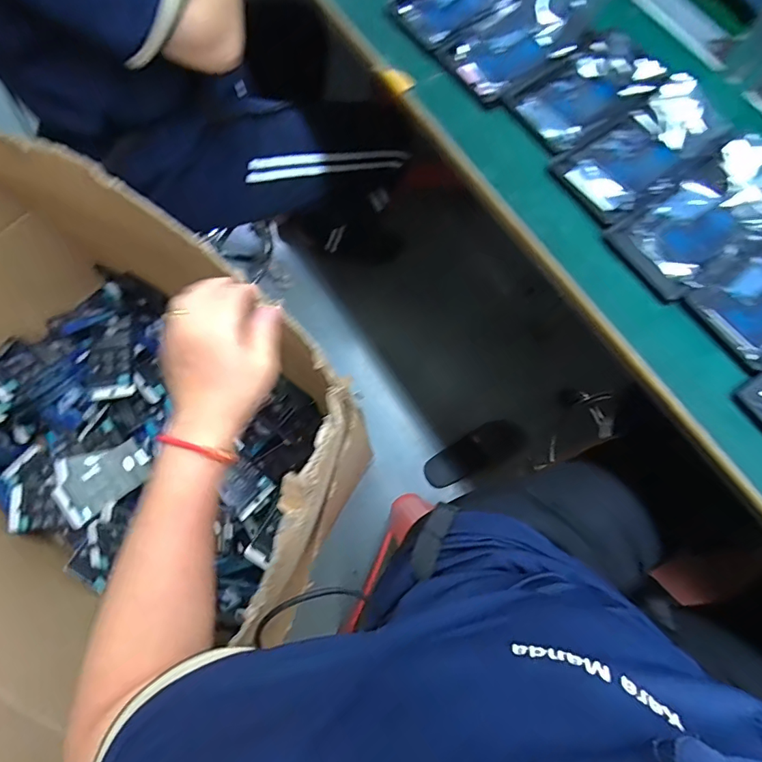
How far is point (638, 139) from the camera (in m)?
0.466
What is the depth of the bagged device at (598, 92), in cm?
50.8
